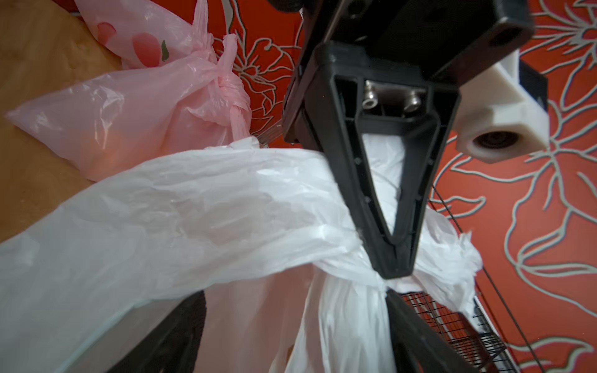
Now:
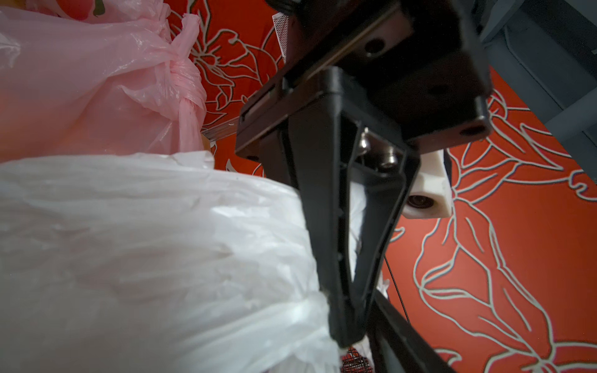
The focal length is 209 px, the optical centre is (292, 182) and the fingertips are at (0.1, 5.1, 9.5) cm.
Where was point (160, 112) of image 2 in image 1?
[217, 122]
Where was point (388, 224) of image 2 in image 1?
[425, 165]
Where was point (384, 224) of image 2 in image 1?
[421, 165]
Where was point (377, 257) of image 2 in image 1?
[418, 199]
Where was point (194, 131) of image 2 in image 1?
[244, 130]
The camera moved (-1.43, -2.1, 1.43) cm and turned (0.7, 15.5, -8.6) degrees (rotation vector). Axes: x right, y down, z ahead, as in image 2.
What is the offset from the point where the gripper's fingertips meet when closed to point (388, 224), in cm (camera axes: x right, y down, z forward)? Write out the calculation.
Match in image 1: (425, 165)
Lens distortion: small, but non-square pixels can throw off triangulation
Depth ≈ 10.2 cm
Right of the camera ≈ 4.7 cm
Down from the camera ≈ 1.9 cm
Offset = (right, down, depth) − fingertips = (4.7, 1.9, 10.2) − (0.1, 5.1, 9.5) = (4.6, -3.2, 0.7) cm
Between the fingers? no
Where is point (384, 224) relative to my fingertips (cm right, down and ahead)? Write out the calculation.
Match in image 1: (421, 165)
Lens distortion: small, but non-square pixels can throw off triangulation
Depth ≈ 10.1 cm
Right of the camera = (x − centre x) × depth / focal length = (384 − 292) × 10.1 / 209 = 4.4 cm
Down from the camera = (y − centre y) × depth / focal length = (224 − 182) × 10.1 / 209 = 2.0 cm
Offset = (right, down, depth) − fingertips = (4.4, 2.0, 10.1) − (0.1, 5.1, 9.5) = (4.3, -3.1, 0.6) cm
Between the fingers? no
